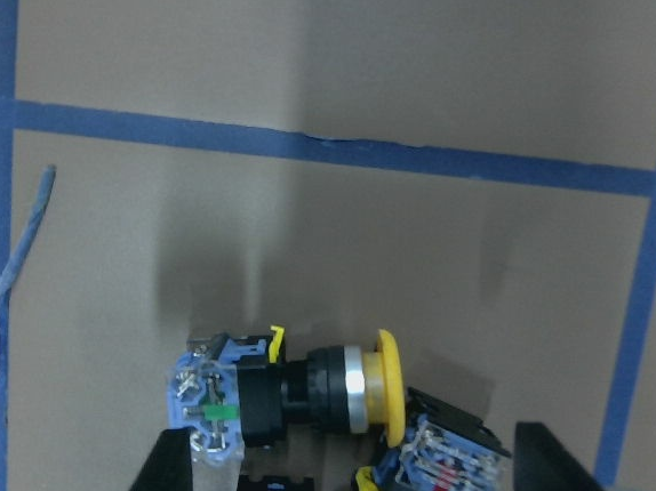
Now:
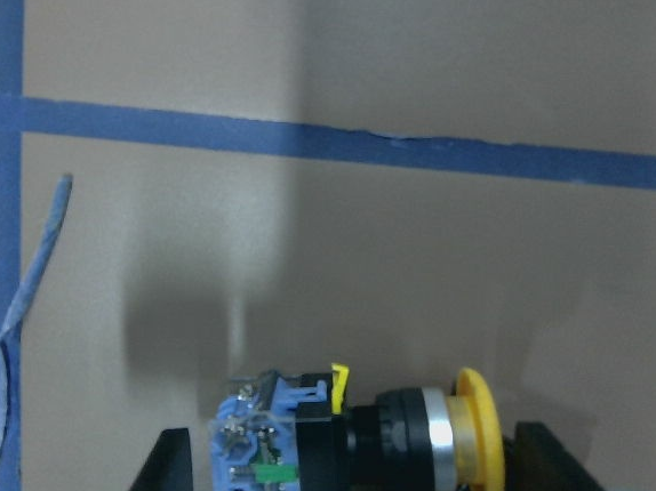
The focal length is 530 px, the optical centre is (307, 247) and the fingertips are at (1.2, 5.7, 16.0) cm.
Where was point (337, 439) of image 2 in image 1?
[270, 384]
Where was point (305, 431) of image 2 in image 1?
[244, 376]
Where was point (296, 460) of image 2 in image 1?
[237, 401]
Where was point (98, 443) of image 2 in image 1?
[75, 395]
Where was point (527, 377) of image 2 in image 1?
[436, 340]
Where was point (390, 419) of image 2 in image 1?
[315, 368]
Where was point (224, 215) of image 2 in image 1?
[184, 201]
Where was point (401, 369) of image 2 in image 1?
[332, 331]
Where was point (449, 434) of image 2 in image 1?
[362, 381]
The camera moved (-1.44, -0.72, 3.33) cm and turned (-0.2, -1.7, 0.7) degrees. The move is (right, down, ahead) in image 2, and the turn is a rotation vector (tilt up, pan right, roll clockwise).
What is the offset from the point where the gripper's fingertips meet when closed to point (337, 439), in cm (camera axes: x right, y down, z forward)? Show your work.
Same point in image 1: (270, 384)
Lens distortion: small
With the camera's turn undone = (270, 384) rotated by (0.2, 1.7, -0.7) degrees = (287, 382)
Shift in y = 382 - 439 = -57 px
Pixels from centre = 382 - 247 = 135 px
Depth = (focal length × move down - pixels from centre × move ahead) / shift = (530 × (-0.72) - 135 × 3.33) / (-57) = (-381.6 - 449.55) / (-57) = -831.15 / (-57) = 14.6 cm
Right of the camera = (x - centre x) × depth / focal length = (337 - 307) × 14.6 / 530 = 0.8 cm
Down from the camera = (y - centre y) × depth / focal length = (439 - 247) × 14.6 / 530 = 5.3 cm
From the fingertips = (right, down, depth) - fingertips = (0.8, 5.3, 14.6) - (1.2, 5.7, 16.0) = (-0.4, -0.4, -1.4) cm
Between the fingers? yes
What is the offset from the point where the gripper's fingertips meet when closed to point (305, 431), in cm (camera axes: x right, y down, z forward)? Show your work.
Same point in image 1: (244, 376)
Lens distortion: small
With the camera's turn undone = (244, 376) rotated by (0.2, 1.7, -0.7) degrees = (262, 374)
Shift in y = 374 - 431 = -57 px
Pixels from centre = 374 - 247 = 127 px
Depth = (focal length × move down - pixels from centre × move ahead) / shift = (530 × (-0.72) - 127 × 3.33) / (-57) = (-381.6 - 422.91) / (-57) = -804.51 / (-57) = 14.1 cm
Right of the camera = (x - centre x) × depth / focal length = (305 - 307) × 14.1 / 530 = -0.1 cm
Down from the camera = (y - centre y) × depth / focal length = (431 - 247) × 14.1 / 530 = 4.9 cm
From the fingertips = (right, down, depth) - fingertips = (-0.1, 4.9, 14.1) - (1.2, 5.7, 16.0) = (-1.3, -0.8, -1.9) cm
Between the fingers? maybe
